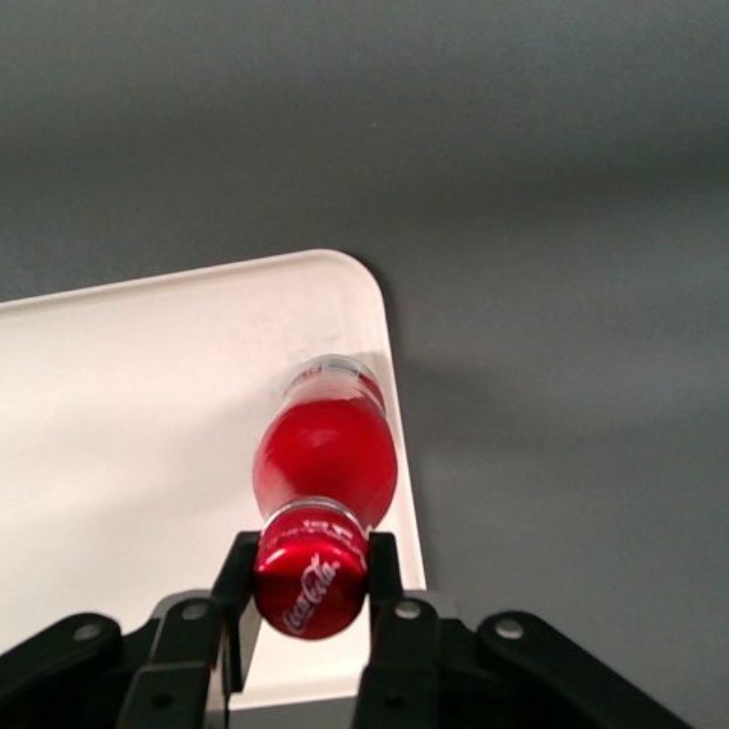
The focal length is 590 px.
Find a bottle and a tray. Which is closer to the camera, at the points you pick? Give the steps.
Bottle: at (325, 463), depth ≈ 16.7 cm
Tray: at (52, 447), depth ≈ 33.5 cm
Depths: 16.7 < 33.5
Closer: bottle
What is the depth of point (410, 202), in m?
0.316
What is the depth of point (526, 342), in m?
0.322
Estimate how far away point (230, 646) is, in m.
0.116
